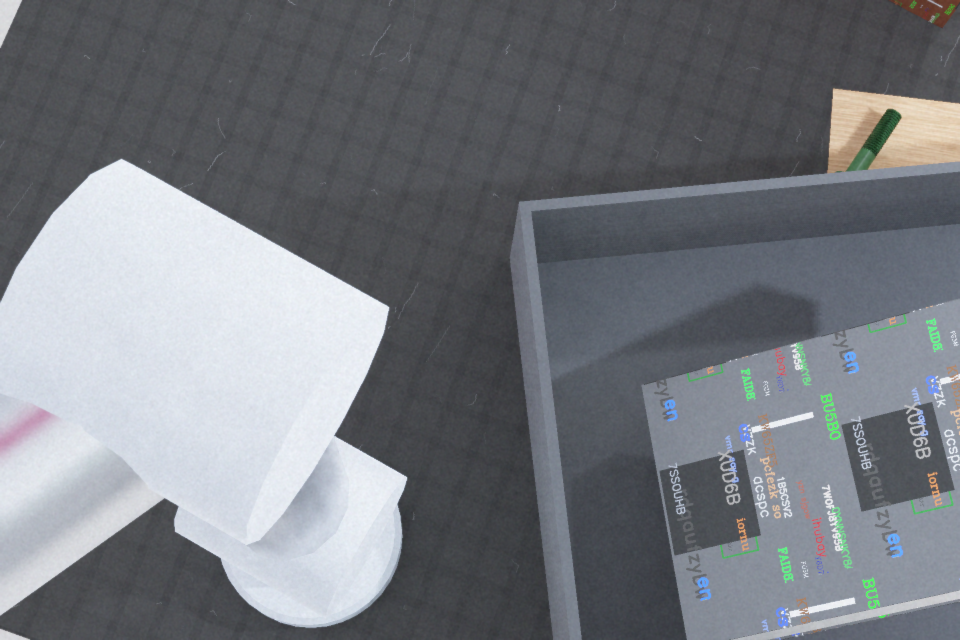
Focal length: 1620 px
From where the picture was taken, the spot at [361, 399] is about 1.05 m away.
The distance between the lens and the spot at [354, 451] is 0.86 m.
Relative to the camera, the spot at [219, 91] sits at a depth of 1.10 m.
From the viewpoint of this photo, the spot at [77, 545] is 0.51 m away.
